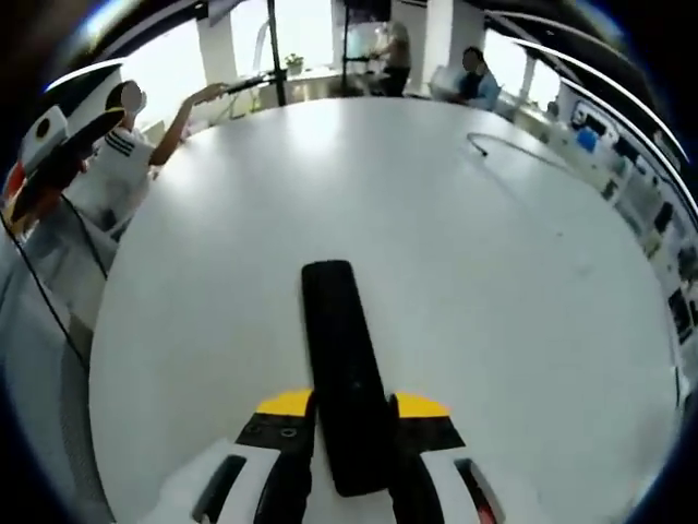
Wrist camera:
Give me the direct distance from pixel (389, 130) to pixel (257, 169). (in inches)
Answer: I'd say 10.0 in.
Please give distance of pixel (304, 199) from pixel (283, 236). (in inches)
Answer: Best guess: 2.3 in.
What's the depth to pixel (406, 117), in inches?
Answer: That's 17.0 in.
